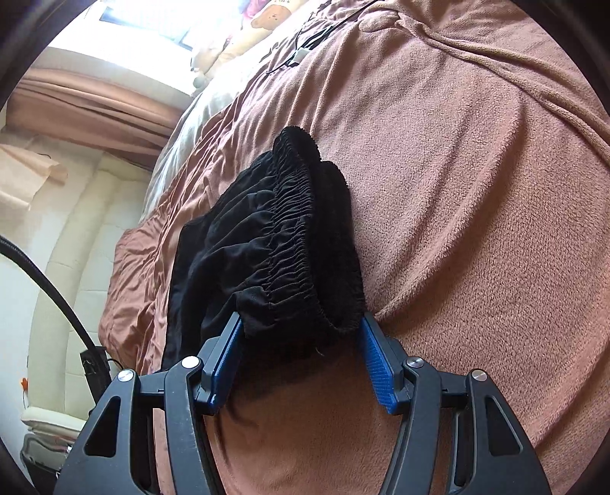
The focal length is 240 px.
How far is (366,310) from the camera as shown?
0.348 feet

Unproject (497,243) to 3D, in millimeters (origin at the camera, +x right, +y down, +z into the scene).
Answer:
(78, -5, 71)

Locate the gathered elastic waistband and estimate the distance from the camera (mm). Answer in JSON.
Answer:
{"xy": [305, 243], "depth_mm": 108}

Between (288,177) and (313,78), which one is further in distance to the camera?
(313,78)

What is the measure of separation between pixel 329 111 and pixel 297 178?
10.1 centimetres

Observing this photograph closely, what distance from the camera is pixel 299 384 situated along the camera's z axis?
131 mm

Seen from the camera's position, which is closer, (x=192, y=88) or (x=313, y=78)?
(x=313, y=78)

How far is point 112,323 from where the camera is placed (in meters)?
0.582

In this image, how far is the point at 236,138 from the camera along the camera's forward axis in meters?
0.295

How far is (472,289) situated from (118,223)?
156.5cm

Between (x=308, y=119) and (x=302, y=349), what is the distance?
19.5cm

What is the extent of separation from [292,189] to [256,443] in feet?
0.602

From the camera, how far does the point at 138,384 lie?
5.8 centimetres

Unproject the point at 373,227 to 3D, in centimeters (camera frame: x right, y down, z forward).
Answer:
(3.9, -1.6, 12.5)

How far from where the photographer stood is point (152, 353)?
471 millimetres

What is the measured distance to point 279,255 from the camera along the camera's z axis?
0.114 meters

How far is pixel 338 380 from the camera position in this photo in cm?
11.4
